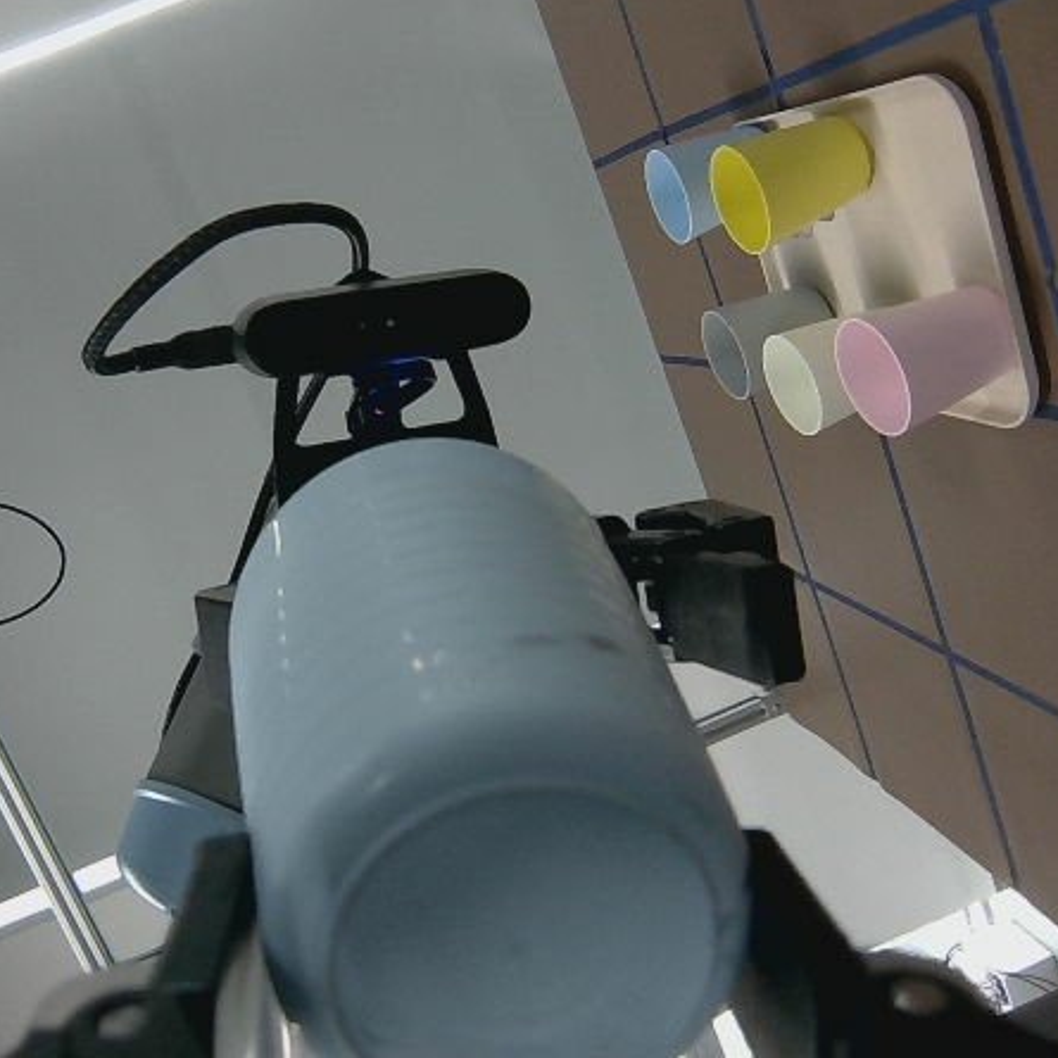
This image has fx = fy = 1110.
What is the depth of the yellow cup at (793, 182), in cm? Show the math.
Physical size ≈ 10.4 cm
Opposite edges: (716, 208), (868, 158)
Size in pixels = √((868 − 716)² + (208 − 158)²) = 160 px
Distance from the camera = focal length × physical size ÷ size in pixels = 1110 × 10.4 ÷ 160 = 72.2 cm
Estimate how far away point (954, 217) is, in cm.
67.2
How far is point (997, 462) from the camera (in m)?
0.73
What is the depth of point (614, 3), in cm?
103.9
